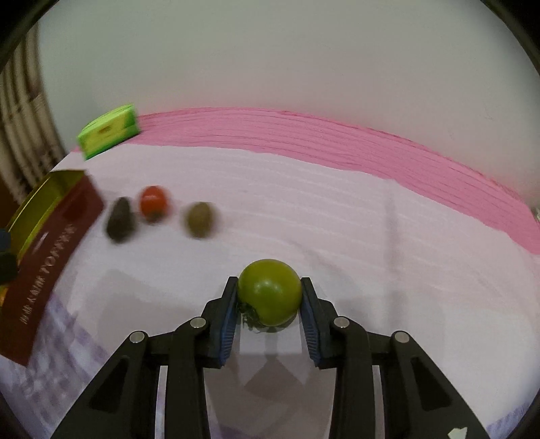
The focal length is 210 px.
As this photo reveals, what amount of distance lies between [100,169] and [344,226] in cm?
34.8

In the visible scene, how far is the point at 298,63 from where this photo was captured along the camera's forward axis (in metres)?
0.253

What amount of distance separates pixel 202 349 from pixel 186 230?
11.4 cm

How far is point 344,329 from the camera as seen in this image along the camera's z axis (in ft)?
0.226

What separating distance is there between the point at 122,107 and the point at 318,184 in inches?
15.91

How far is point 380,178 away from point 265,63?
264 millimetres

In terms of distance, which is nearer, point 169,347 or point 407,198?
point 169,347

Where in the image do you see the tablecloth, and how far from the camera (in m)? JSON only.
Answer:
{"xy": [337, 209], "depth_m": 0.172}

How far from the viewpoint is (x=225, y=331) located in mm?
74

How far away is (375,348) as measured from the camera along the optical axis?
0.061m

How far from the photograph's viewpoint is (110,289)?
0.122m

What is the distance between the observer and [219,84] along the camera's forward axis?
317 millimetres

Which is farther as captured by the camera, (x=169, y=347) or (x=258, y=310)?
(x=258, y=310)

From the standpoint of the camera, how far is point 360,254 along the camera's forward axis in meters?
0.142

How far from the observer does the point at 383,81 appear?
22.6 centimetres

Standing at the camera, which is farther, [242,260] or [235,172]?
[235,172]

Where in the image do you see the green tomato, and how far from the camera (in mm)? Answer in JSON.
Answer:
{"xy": [269, 292], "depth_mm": 91}

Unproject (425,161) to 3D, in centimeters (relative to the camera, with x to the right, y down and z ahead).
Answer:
(23.7, -10.2, 23.7)

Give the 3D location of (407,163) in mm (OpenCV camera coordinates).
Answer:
(191, -89, 228)
